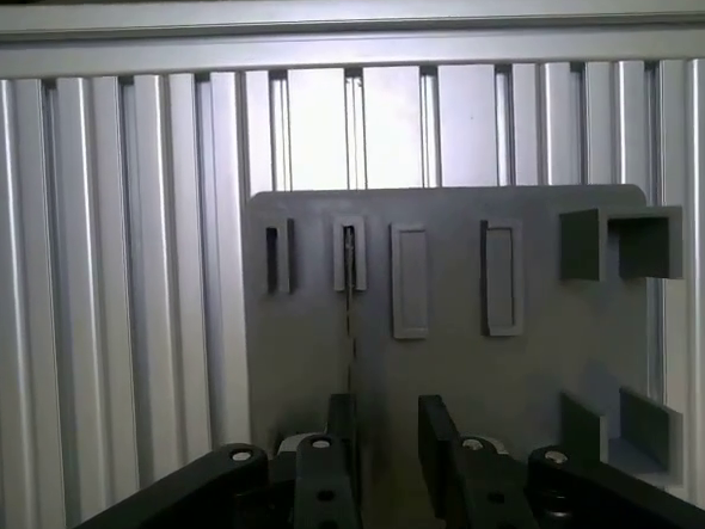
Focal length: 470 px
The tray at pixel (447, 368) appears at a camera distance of 9.6 in.
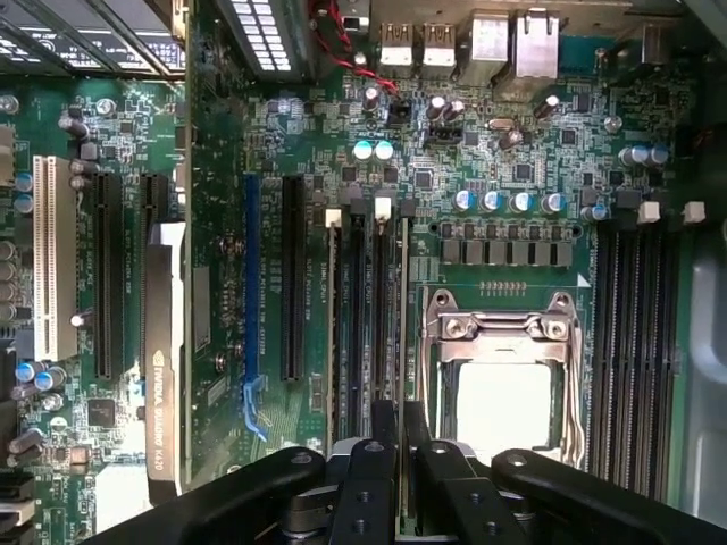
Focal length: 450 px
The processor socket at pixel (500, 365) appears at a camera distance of 7.9 in.
